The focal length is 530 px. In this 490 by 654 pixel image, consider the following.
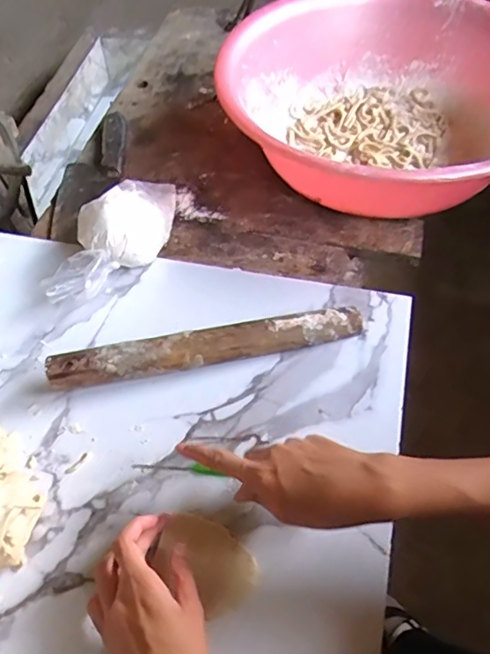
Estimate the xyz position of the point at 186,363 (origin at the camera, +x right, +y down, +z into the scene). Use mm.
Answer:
(-56, 36, 508)

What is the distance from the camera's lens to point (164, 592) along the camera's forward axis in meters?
0.358

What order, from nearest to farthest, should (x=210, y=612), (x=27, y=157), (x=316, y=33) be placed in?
(x=210, y=612) → (x=316, y=33) → (x=27, y=157)

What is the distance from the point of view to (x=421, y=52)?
0.785 m

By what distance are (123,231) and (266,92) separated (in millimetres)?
325

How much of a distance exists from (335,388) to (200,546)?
19.2 centimetres

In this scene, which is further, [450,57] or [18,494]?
[450,57]

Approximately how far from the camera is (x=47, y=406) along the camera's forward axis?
507 mm

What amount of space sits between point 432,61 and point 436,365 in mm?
1267

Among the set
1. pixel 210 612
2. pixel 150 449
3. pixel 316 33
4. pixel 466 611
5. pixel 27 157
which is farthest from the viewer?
pixel 27 157

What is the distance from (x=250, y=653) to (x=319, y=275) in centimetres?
38.8

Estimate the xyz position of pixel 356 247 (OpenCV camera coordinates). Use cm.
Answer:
(13.3, -9.3, 63.5)

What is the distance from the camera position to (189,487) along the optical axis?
45.2cm

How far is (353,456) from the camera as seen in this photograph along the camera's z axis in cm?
35.9

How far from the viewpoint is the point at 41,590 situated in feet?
1.346

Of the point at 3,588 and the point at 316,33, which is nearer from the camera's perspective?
the point at 3,588

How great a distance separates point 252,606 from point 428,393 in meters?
1.682

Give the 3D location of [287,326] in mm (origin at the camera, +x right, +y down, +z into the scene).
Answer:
(42, 0, 520)

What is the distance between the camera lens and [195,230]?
0.657 metres

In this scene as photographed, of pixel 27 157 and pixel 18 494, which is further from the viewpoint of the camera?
pixel 27 157

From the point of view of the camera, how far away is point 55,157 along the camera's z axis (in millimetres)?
2001

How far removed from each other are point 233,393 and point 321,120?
0.449m

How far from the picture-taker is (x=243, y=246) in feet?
2.102
